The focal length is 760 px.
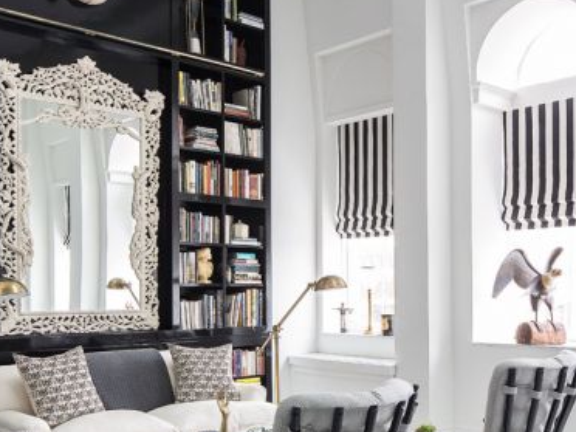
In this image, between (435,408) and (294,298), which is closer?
(435,408)

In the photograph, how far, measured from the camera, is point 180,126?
6645mm

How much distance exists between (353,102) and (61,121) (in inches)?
113

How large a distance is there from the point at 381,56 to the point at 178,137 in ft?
6.97

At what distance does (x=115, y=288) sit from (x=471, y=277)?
2.90 meters

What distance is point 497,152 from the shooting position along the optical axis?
6.61 meters

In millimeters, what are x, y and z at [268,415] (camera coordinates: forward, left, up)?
(5344, 135, -1414)

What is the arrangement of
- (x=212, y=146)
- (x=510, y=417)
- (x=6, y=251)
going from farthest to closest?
1. (x=212, y=146)
2. (x=6, y=251)
3. (x=510, y=417)

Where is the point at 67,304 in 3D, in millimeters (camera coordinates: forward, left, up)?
(5860, 1667, -673)

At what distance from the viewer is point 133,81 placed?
253 inches

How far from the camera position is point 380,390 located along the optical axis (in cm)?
279

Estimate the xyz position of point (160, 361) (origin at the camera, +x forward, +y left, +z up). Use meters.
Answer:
(5.77, 0.96, -1.10)

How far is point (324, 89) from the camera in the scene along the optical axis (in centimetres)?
779

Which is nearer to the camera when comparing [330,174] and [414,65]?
[414,65]

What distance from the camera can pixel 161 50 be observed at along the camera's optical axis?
6.49 m

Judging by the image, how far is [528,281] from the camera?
6001 mm

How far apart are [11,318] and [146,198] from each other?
144cm

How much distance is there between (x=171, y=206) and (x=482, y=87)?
278cm

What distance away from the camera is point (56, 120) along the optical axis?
19.4ft

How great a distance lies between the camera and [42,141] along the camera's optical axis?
5832 mm

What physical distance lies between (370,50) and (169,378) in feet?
12.0

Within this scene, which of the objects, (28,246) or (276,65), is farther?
(276,65)

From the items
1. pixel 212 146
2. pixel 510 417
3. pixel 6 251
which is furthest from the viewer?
pixel 212 146
